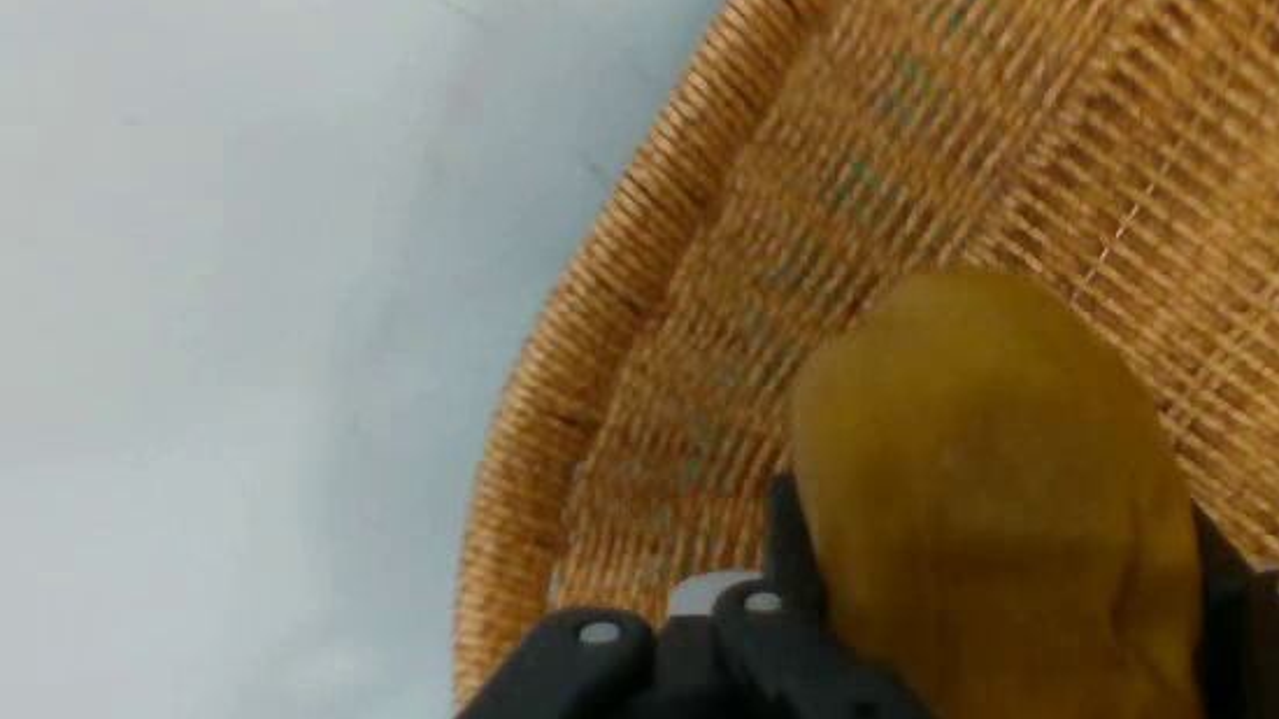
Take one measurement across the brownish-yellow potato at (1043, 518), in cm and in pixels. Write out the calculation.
Physical size ~ 4.4 cm
Edges: (818, 556), (1189, 494)
Size in pixels = sqrt((1189 - 818)**2 + (556 - 494)**2) = 376 px
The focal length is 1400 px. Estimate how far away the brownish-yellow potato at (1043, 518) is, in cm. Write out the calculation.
Distance = focal length * physical size / size in pixels = 1400 * 4.4 / 376 = 16.4 cm
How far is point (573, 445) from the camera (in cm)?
28.3
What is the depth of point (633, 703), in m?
0.139
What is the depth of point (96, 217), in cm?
40.4
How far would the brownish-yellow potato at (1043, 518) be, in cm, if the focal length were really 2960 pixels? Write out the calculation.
Distance = focal length * physical size / size in pixels = 2960 * 4.4 / 376 = 34.6 cm
